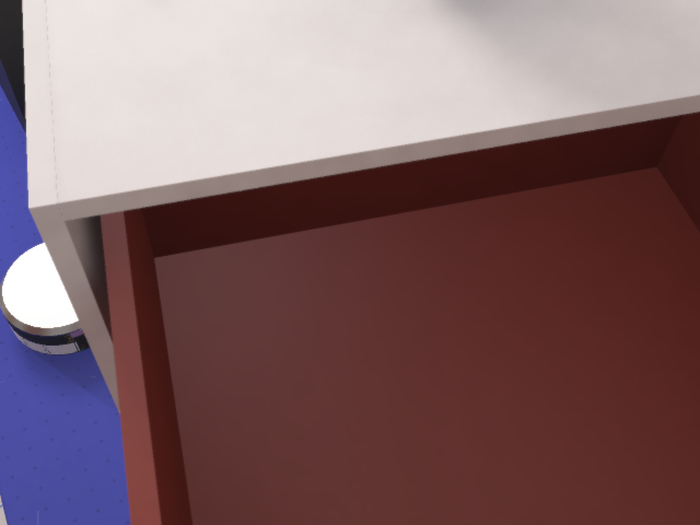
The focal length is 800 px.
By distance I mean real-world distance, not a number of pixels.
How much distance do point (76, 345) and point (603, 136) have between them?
372 millimetres

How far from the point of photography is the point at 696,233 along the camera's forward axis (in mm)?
433

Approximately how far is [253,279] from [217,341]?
0.040 meters

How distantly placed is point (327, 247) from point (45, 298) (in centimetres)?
24.5

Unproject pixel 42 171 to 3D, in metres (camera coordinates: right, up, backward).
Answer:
(-0.091, 0.027, -0.232)

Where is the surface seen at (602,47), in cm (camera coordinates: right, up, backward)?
(8.6, 7.3, -27.6)

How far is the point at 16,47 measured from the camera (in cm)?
58.0

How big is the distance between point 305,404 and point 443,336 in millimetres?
76

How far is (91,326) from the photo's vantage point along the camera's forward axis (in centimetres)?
27.8

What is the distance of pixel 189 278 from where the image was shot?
0.402m

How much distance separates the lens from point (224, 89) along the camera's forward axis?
0.257 meters

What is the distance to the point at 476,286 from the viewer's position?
407 millimetres

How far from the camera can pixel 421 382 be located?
0.373 metres

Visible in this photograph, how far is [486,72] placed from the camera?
266mm

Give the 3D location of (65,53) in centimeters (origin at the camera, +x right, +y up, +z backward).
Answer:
(-9.6, 7.1, -26.5)

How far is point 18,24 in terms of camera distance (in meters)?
0.567
